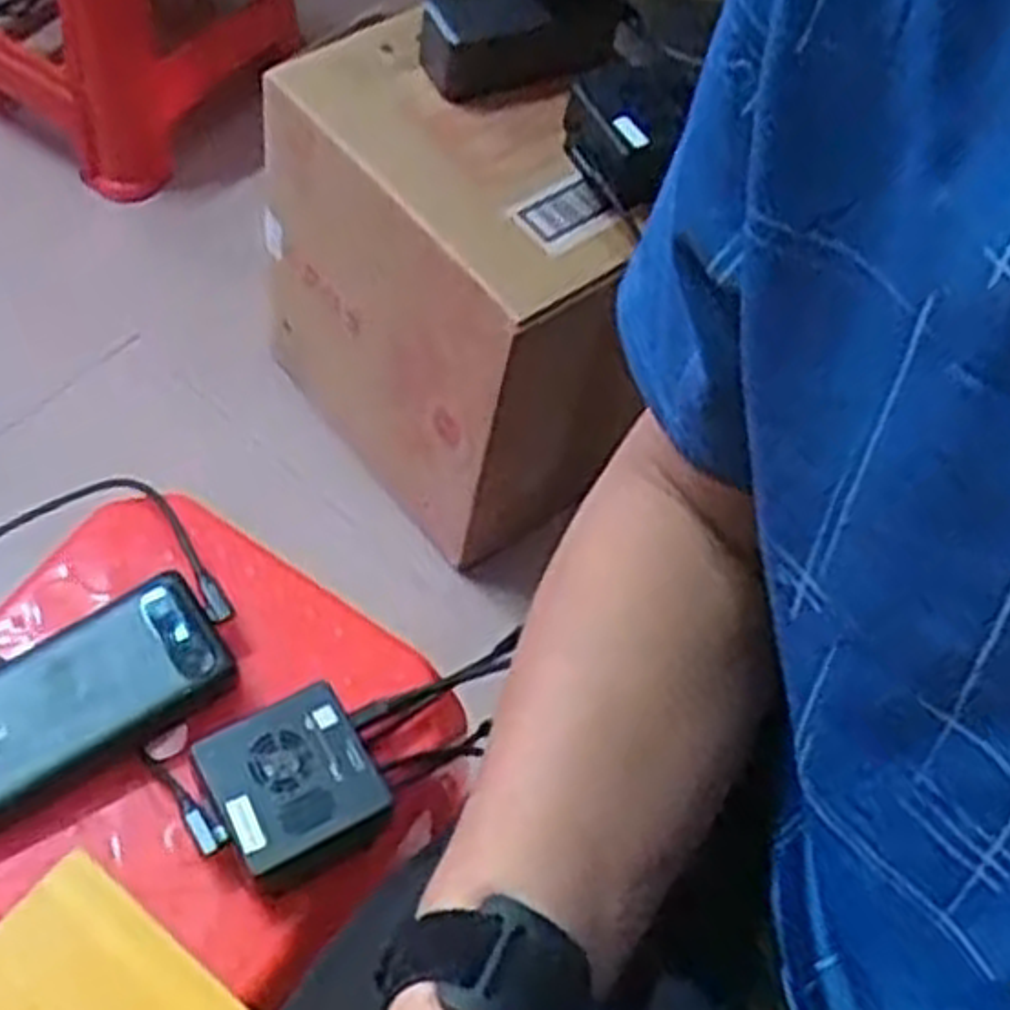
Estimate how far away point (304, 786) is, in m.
0.604
